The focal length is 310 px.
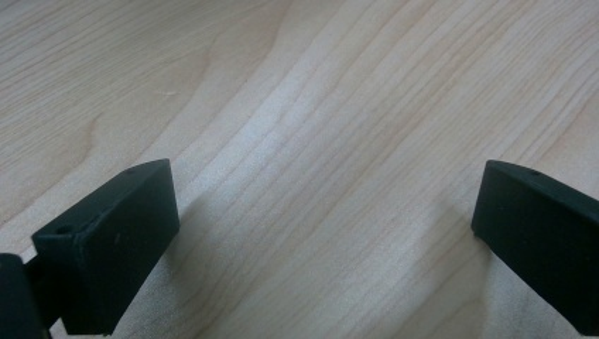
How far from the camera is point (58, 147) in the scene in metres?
0.140

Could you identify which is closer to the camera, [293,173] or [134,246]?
[134,246]

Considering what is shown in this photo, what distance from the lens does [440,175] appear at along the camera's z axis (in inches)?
5.34

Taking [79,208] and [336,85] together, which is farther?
[336,85]

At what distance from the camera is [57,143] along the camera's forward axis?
140mm

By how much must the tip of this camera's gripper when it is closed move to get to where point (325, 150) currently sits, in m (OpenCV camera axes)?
(0.002, -0.011, 0.026)

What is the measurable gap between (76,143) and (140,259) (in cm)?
9.6

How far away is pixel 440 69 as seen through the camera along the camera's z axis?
152 mm

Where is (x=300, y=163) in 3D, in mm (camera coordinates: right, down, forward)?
(0, -3, 136)

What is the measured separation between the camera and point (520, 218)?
0.084 meters

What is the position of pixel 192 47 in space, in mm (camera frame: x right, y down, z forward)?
(-56, -64, 159)

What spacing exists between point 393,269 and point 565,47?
148 millimetres

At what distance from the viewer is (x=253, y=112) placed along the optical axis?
5.68 inches

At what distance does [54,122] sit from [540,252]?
19.6 cm

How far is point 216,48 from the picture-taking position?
159 mm

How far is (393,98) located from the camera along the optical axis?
147 mm

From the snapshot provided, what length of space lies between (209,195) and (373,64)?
0.333ft

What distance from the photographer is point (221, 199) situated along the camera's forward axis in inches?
5.15

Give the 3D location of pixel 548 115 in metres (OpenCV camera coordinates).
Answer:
(0.119, -0.026, 0.145)

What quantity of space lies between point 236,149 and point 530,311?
0.135 meters

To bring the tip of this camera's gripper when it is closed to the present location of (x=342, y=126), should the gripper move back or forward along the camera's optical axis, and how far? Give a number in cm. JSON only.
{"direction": "forward", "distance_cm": 3.0}

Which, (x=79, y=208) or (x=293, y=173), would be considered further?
(x=293, y=173)

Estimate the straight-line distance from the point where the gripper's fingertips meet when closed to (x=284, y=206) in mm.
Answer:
29

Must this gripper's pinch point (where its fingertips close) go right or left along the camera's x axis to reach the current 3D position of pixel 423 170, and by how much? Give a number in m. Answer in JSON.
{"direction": "right", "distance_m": 0.045}

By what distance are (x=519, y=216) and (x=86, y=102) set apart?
0.182 meters
